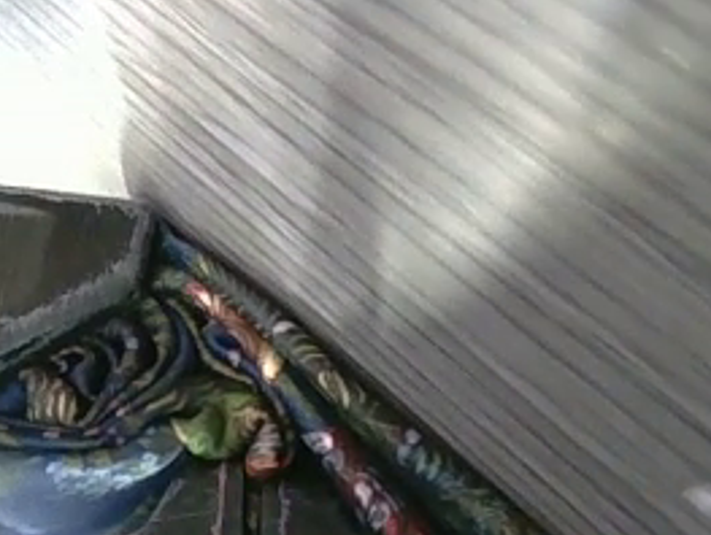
Query: What's the camera depth reading for pixel <609, 452>? (Unit: millimetres) Roughly is fine. Just the number.
Result: 88
Query: Estimate the camera's range to pixel <325, 98>. (Unit: millimetres) Roughly is fine. Just the number.
Result: 90
Query: Who's farther from the camera here, pixel <420, 187> or pixel <33, 322>?
Result: pixel <33, 322>
Query: Give the depth of pixel <369, 209> relative to the camera. (Unit: millimetres) Roughly is fine. Just the number.
Result: 95
Query: please estimate depth for pixel <204, 217>
(Unit: millimetres) Roughly is fine. Just the number.
Result: 130
